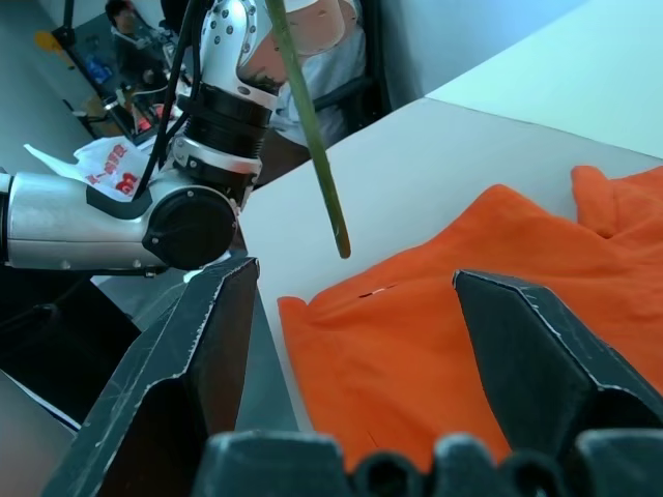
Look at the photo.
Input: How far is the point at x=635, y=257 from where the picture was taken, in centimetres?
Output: About 26.4 centimetres.
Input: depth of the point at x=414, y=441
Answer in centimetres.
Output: About 24.0 centimetres.
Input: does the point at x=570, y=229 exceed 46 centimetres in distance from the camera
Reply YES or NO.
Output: NO.
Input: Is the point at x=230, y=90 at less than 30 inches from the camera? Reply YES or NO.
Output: YES.
